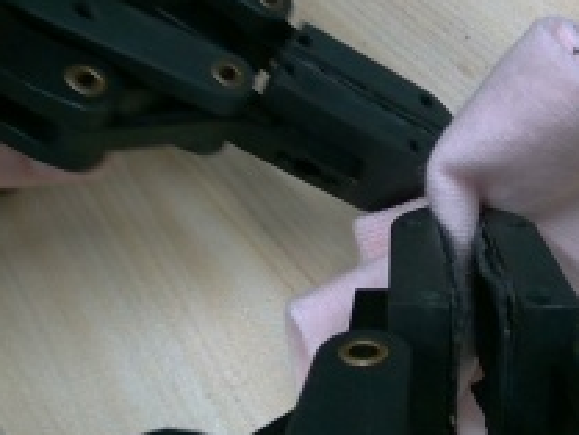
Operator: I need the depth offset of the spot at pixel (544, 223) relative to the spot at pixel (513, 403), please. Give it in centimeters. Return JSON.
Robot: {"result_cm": 2.1}
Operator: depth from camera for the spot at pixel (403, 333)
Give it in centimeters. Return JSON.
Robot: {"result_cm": 7.1}
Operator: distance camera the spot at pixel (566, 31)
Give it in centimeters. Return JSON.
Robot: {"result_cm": 7.5}
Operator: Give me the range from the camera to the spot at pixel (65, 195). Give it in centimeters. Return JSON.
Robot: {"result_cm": 18.1}
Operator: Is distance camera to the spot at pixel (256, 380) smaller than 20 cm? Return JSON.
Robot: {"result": true}
